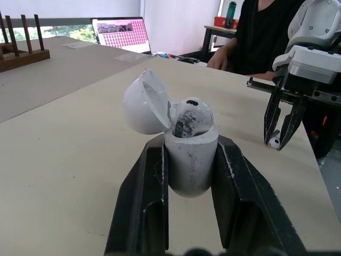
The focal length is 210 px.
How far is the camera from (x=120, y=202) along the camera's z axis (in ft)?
0.20

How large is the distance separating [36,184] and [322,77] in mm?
289

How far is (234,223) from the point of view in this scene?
64mm

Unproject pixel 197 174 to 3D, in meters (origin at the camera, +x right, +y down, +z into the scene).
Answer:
(0.010, 0.017, 0.077)

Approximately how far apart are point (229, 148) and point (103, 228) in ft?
0.41

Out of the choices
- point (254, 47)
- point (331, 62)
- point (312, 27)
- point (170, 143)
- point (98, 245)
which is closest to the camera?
point (170, 143)

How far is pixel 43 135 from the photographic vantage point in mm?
239

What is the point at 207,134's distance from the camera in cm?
7.6

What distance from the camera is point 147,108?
0.215 ft

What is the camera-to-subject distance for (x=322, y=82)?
0.22 meters

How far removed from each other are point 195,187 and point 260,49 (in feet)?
3.27

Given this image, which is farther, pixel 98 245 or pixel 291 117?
pixel 291 117

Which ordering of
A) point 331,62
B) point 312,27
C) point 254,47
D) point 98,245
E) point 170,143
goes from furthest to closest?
1. point 254,47
2. point 312,27
3. point 331,62
4. point 98,245
5. point 170,143

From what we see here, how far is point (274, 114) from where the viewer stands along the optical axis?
0.870 ft

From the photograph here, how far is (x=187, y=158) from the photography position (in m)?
0.07

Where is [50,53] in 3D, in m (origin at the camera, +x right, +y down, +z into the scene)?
(-0.300, -0.185, 0.515)

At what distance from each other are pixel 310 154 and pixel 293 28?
0.17 meters

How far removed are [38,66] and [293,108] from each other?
0.47 m

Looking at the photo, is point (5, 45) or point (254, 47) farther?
point (254, 47)

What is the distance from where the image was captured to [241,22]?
95.1cm

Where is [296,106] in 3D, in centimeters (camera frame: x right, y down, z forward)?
(14.9, -2.5, 24.5)

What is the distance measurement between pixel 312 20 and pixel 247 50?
0.75 m

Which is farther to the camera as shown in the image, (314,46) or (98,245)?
(314,46)
